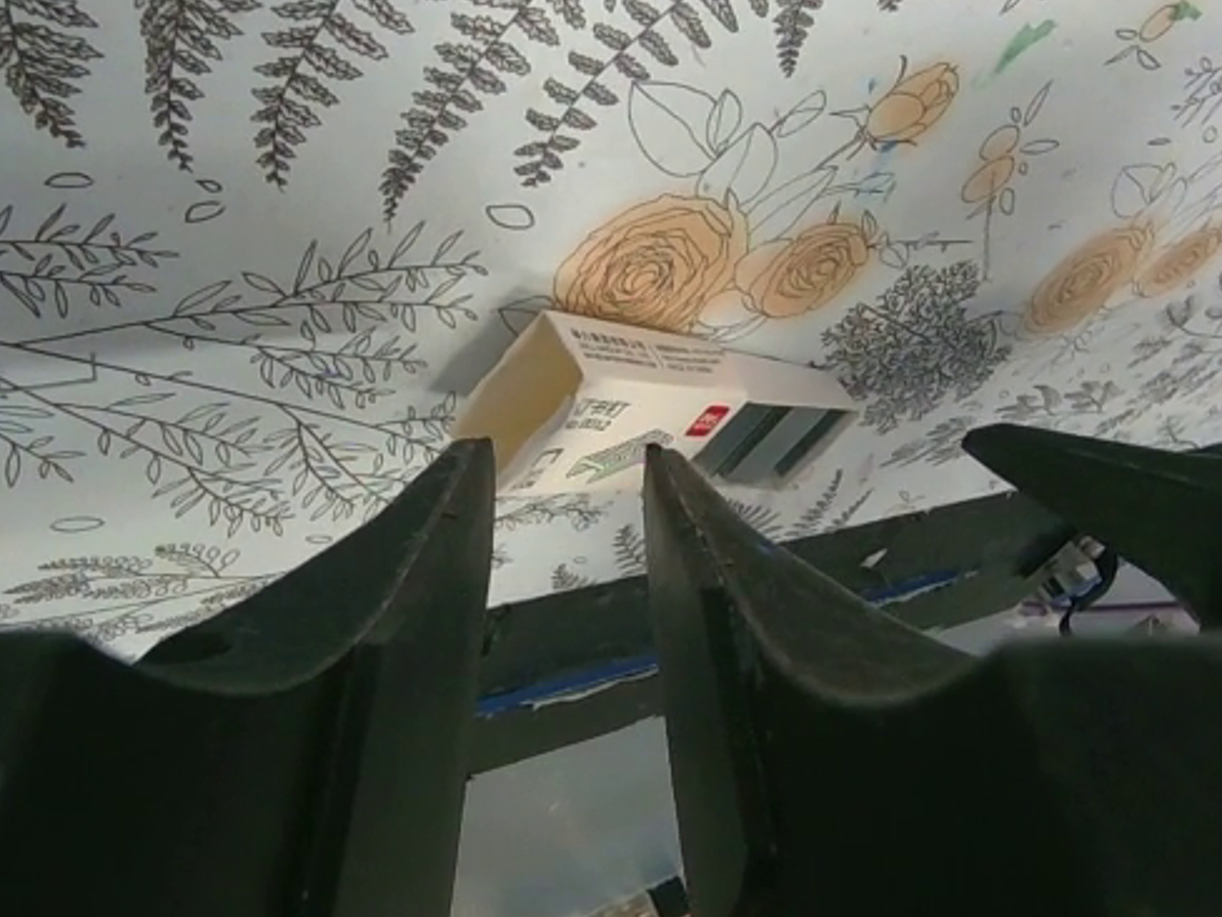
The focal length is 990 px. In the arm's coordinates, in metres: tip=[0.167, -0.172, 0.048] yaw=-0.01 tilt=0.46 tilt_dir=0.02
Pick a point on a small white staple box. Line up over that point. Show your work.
Small white staple box: pixel (582, 392)
Spot straight below the gripper: (482, 316)
Error right in the image ~ 0.009 m
Error up in the image ~ -0.001 m
Image right, in the arm's axes = (cos(yaw), sin(yaw)) = (cos(-0.01), sin(-0.01)) = (1.000, -0.010)
Image up, in the arm's axes = (-sin(yaw), cos(yaw)) = (0.010, 1.000)
Move = error right * image right + error up * image up = 0.009 * (1.000, -0.010) + (-0.001) * (0.010, 1.000) = (0.009, -0.001) m
Target = tip + move = (0.167, -0.172) + (0.009, -0.001) = (0.176, -0.173) m
Distance to move = sqrt(0.009**2 + (-0.001)**2) = 0.009 m
Already lined up (within 0.02 m)? 0.009 < 0.02, so yes
